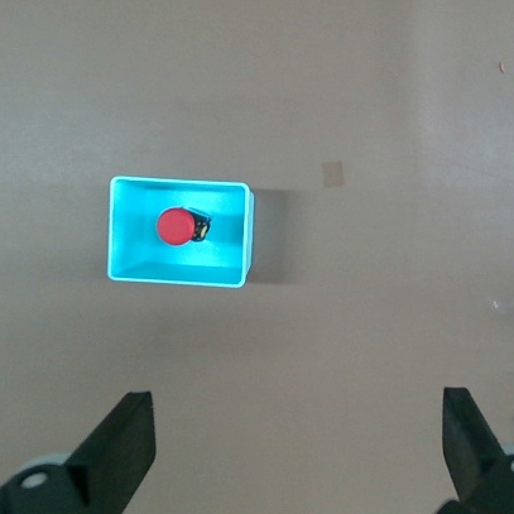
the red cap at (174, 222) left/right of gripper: left
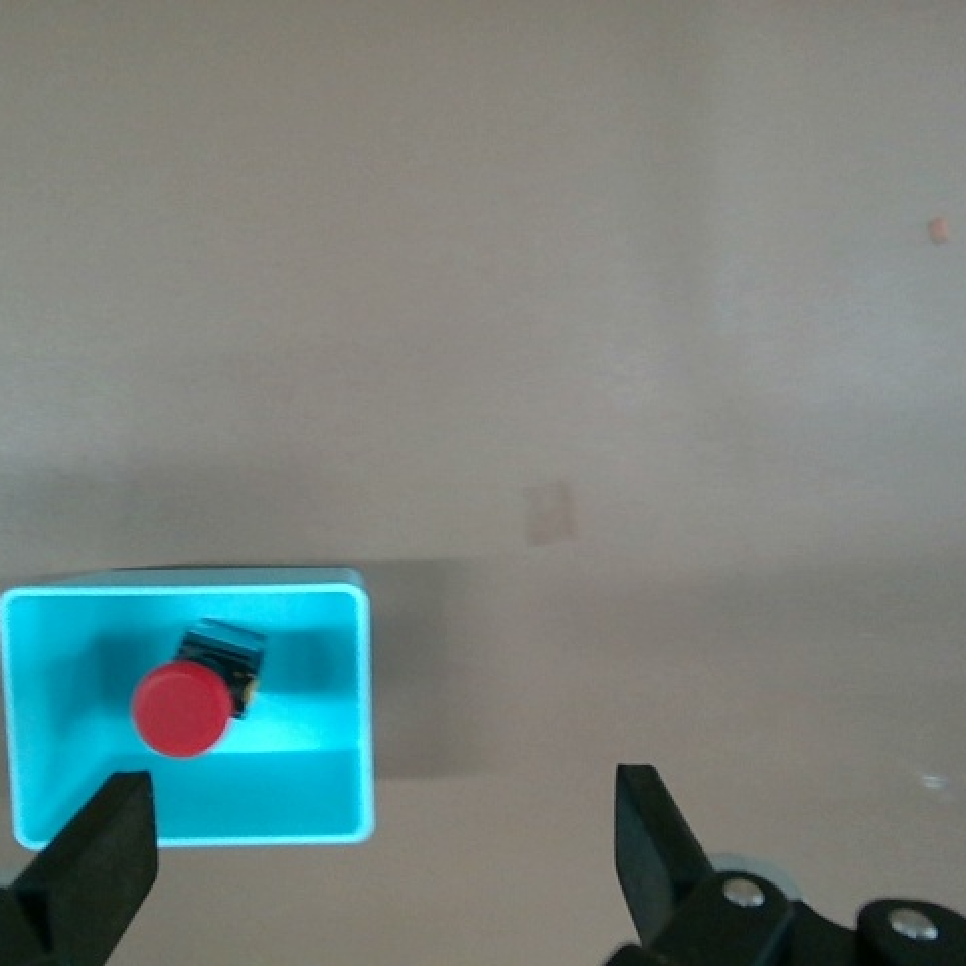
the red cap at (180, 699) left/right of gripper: left
